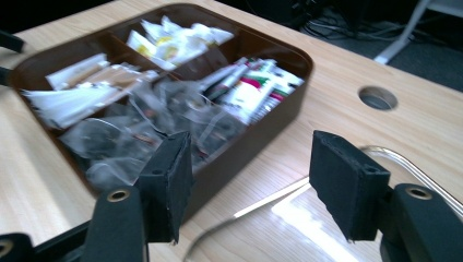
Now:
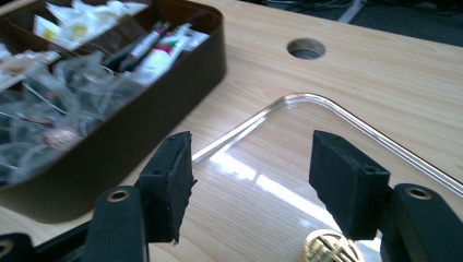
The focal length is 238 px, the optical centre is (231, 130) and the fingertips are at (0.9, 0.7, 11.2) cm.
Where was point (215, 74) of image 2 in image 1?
[293, 113]
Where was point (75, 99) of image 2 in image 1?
[172, 121]
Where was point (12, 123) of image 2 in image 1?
[121, 137]
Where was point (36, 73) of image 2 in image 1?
[141, 91]
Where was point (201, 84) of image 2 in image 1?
[282, 122]
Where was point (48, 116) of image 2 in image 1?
[148, 133]
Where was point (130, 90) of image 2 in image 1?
[229, 123]
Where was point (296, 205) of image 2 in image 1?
out of view
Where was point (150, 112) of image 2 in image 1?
[243, 147]
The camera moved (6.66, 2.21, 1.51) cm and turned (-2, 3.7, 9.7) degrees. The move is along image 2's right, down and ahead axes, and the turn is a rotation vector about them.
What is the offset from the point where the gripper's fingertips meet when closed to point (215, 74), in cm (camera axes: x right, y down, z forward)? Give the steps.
Match in image 1: (293, 113)
Lens distortion: small
With the camera's turn undone = (293, 113) rotated by (2, -3.7, -9.7) degrees = (273, 96)
Parallax in x = 273 - 215 = 58 px
Pixels from centre = 273 - 231 = 42 px
Depth = (focal length × move right - pixels from centre × move ahead) / parallax = (238 × 6.66 - 42 × 1.51) / 58 = (1585.08 - 63.42) / 58 = 1521.66 / 58 = 26.2 cm
Right of the camera = (x - centre x) × depth / focal length = (215 - 231) × 26.2 / 238 = -1.8 cm
Down from the camera = (y - centre y) × depth / focal length = (74 - 130) × 26.2 / 238 = -6.2 cm
From the fingertips = (right, down, depth) - fingertips = (-1.8, -6.2, 26.2) - (0.9, 0.7, 11.2) = (-2.7, -6.9, 15.0) cm
Between the fingers? no
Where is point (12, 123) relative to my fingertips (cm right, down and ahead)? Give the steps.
Match in image 1: (121, 137)
Lens distortion: small
With the camera's turn undone = (121, 137) rotated by (2, -3.7, -9.7) degrees = (104, 149)
Parallax in x = 104 - 12 = 92 px
Pixels from centre = 104 - 231 = -127 px
Depth = (focal length × move right - pixels from centre × move ahead) / parallax = (238 × 6.66 - (-127) × 1.51) / 92 = (1585.08 - (-191.77)) / 92 = 1776.85 / 92 = 19.3 cm
Right of the camera = (x - centre x) × depth / focal length = (12 - 231) × 19.3 / 238 = -17.8 cm
Down from the camera = (y - centre y) × depth / focal length = (123 - 130) × 19.3 / 238 = -0.6 cm
From the fingertips = (right, down, depth) - fingertips = (-17.8, -0.6, 19.3) - (0.9, 0.7, 11.2) = (-18.7, -1.3, 8.1) cm
Between the fingers? no
